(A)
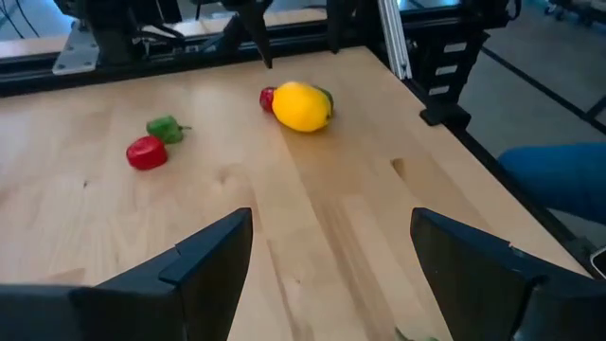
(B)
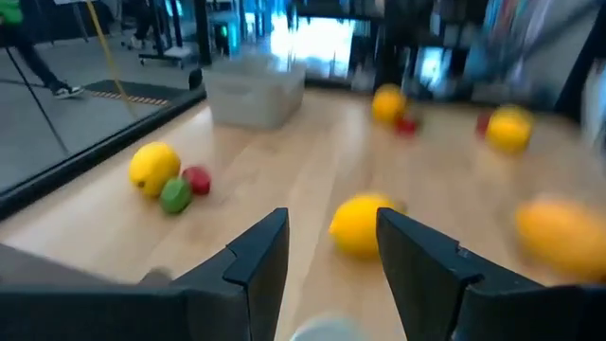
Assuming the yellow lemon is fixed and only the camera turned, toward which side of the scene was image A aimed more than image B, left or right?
left
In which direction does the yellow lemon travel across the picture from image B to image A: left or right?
right
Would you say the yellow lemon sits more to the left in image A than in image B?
no
